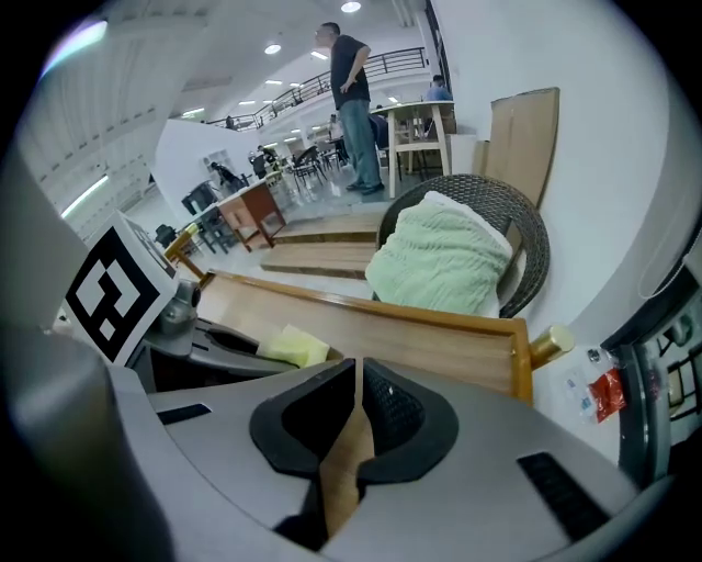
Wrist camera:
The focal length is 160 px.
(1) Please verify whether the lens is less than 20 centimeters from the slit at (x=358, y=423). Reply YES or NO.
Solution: YES
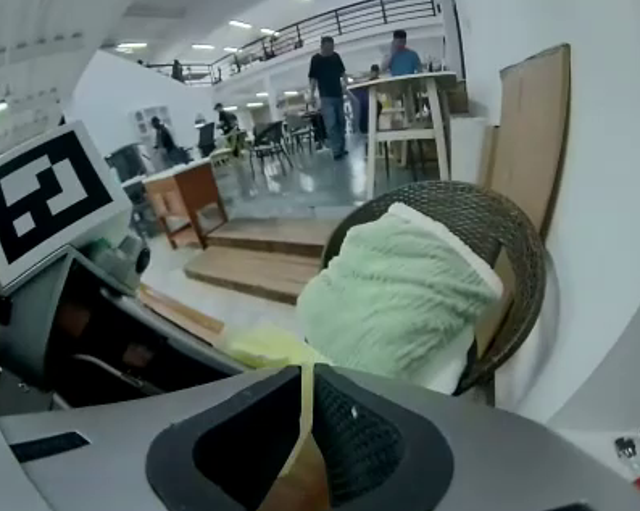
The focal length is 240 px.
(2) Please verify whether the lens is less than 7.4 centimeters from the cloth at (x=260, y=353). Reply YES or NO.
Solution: NO
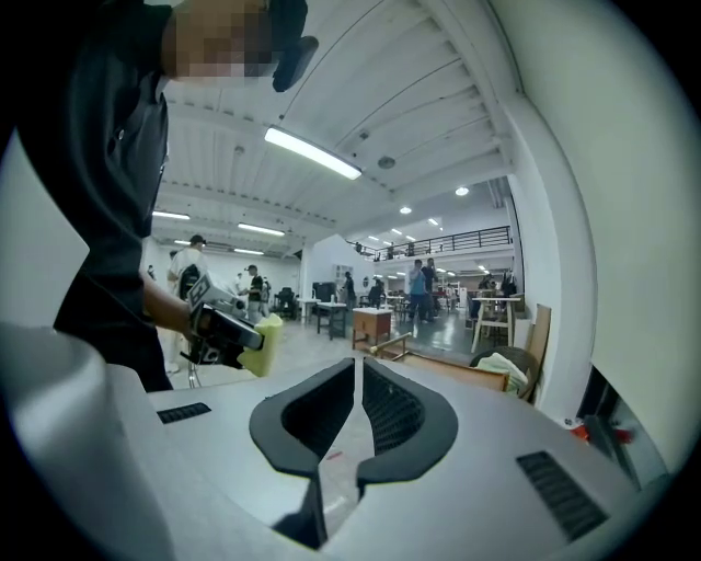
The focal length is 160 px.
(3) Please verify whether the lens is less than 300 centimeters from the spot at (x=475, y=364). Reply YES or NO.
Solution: YES
